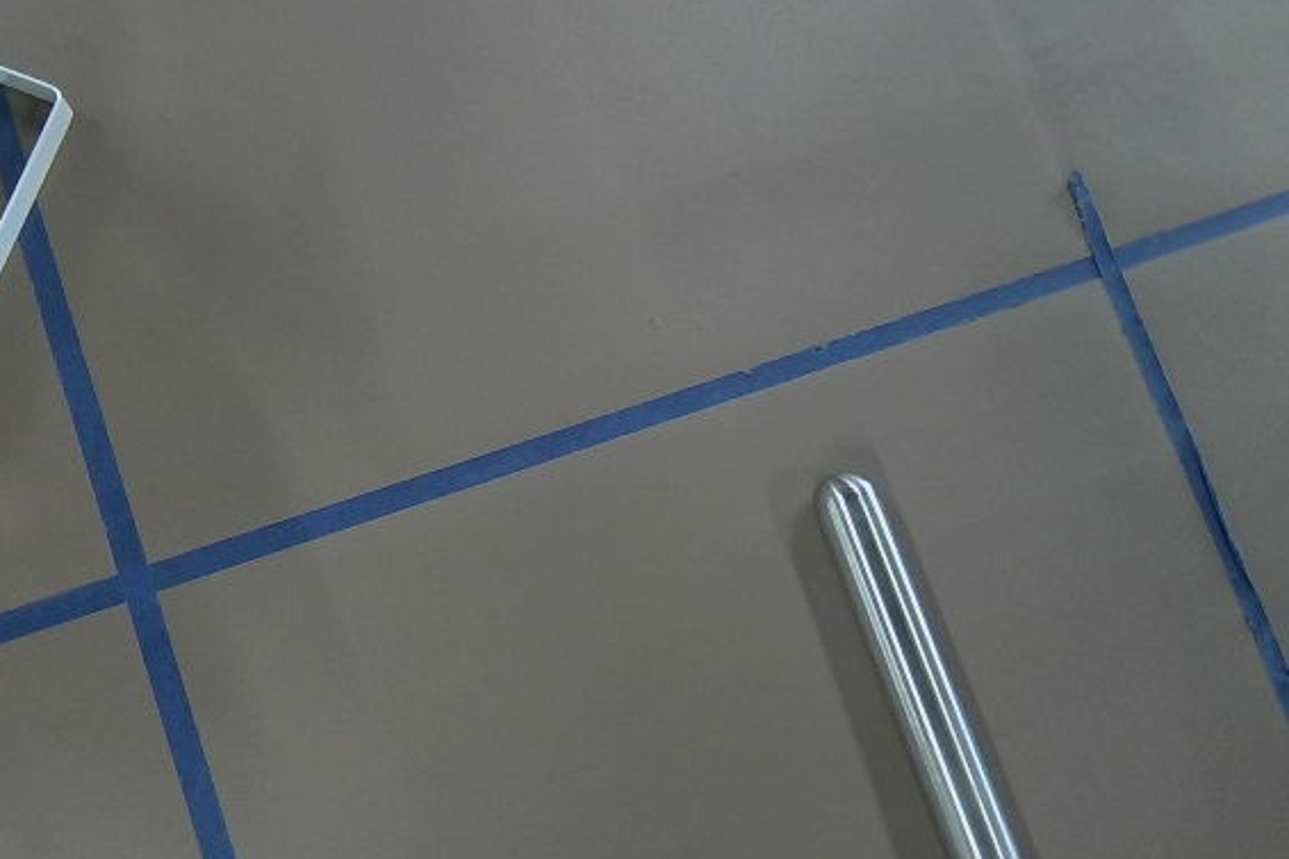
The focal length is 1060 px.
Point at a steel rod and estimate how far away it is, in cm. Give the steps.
Location: (928, 721)
Opposite edges: (905, 740), (971, 715)
Size in the image = √((971 − 905)² + (740 − 715)²) = 71 px
Physical size ≈ 2.6 cm
Distance from the camera = focal length × physical size / size in the image = 1060 × 2.6 / 71 = 38.8 cm
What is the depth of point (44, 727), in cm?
35.3
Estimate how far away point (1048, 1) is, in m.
0.461
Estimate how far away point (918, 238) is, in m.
0.432
